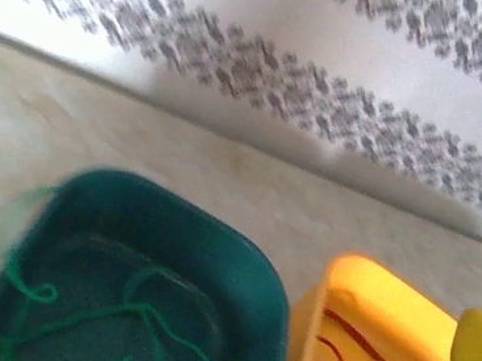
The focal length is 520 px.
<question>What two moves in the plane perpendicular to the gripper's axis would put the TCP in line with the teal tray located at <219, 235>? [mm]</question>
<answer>right: 17mm, down: 135mm</answer>
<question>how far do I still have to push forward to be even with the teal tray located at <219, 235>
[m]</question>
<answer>0.216m</answer>
